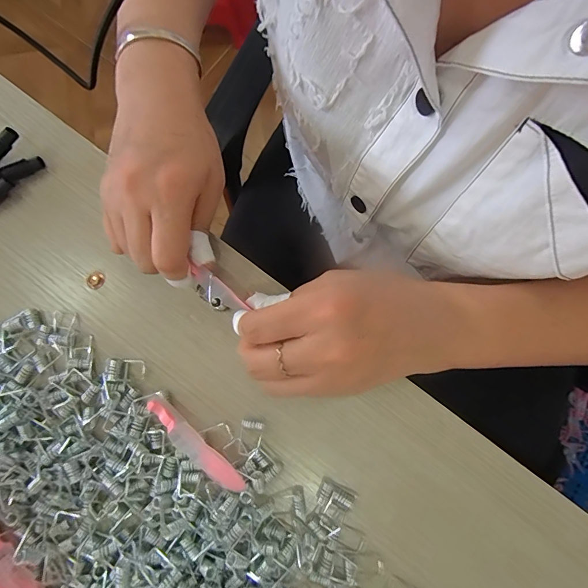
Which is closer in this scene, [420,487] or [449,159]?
[449,159]

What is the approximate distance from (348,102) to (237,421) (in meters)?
0.21

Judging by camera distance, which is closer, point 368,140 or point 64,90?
point 368,140

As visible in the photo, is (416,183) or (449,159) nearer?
(449,159)

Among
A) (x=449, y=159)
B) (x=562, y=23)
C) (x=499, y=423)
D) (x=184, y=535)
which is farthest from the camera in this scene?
(x=499, y=423)

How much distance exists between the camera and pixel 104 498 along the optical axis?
0.786 feet

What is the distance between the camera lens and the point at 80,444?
24.0 cm

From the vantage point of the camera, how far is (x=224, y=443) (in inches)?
9.62

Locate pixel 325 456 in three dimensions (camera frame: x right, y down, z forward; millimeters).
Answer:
(21, 105, 243)

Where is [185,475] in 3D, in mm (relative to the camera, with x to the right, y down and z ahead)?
(-68, 114, 235)

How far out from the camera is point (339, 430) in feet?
0.81

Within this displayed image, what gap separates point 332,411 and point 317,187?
23.6 cm

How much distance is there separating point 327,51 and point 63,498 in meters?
0.31

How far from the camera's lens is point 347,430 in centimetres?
24.7

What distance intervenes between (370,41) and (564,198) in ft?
0.42

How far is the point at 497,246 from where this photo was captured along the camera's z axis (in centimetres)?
21.6

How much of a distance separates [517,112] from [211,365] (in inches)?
8.69

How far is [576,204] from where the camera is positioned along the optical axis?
177 mm

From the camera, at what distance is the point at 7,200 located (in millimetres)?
269

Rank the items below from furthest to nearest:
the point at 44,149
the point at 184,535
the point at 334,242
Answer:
the point at 334,242
the point at 44,149
the point at 184,535

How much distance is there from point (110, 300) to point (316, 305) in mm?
157

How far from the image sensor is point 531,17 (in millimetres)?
146

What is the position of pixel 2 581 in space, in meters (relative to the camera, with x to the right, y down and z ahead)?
(-0.169, 0.166, 0.217)
